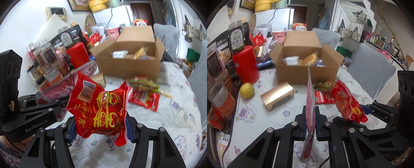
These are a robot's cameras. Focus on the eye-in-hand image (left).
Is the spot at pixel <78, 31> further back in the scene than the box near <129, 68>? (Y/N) Y
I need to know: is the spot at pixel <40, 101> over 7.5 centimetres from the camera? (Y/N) Y
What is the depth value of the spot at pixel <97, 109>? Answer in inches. 3.9
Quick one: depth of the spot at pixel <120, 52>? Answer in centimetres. 34.3
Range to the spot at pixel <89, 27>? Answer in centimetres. 59.6
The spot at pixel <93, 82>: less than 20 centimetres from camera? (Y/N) Y
